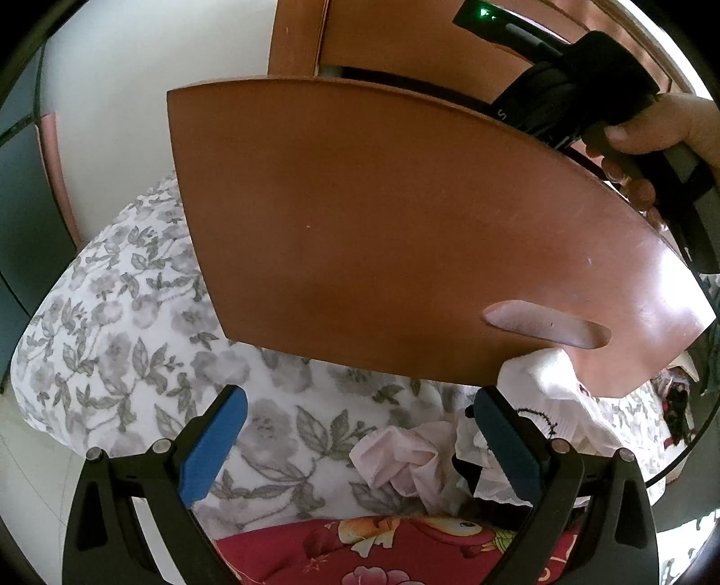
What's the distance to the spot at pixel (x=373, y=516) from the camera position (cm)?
approx. 15.8 centimetres
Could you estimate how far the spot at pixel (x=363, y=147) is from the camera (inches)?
approx. 2.6 inches
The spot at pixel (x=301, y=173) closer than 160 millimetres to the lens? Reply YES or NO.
YES
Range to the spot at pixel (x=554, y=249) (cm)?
approx. 7.8 centimetres
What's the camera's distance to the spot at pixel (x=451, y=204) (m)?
approx. 0.075 metres
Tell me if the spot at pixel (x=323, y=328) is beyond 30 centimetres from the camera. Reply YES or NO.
NO
